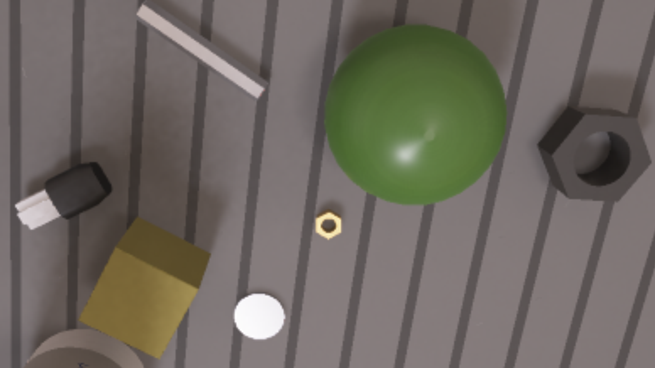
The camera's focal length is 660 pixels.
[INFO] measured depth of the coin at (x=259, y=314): 28 cm.
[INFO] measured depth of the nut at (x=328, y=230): 27 cm.
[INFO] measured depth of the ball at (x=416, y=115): 20 cm.
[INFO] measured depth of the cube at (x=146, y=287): 24 cm.
